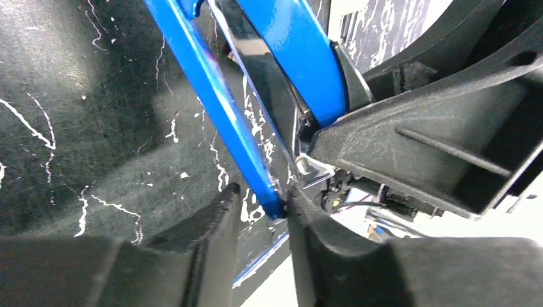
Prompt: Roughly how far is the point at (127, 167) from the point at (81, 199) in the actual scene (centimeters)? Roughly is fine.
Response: 3

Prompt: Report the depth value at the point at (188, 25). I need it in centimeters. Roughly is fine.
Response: 9

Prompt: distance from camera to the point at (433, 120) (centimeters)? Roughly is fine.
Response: 11

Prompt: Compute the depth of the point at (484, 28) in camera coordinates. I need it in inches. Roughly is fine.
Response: 5

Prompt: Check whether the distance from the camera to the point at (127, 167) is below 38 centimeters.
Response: yes

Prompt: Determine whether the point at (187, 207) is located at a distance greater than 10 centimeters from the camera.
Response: yes

